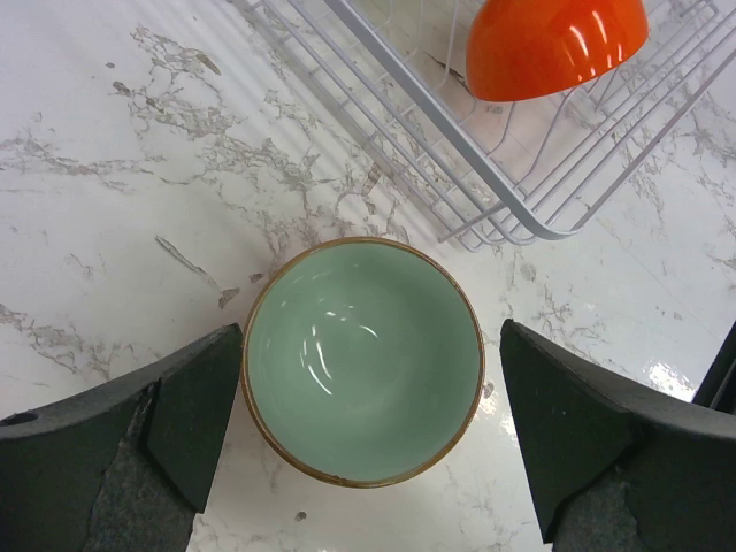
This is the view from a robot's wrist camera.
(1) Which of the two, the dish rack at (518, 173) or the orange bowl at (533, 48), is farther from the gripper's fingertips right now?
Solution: dish rack
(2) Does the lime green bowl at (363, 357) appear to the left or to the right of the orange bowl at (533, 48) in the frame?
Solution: left
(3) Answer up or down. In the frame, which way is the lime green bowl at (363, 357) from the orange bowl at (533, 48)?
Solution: down
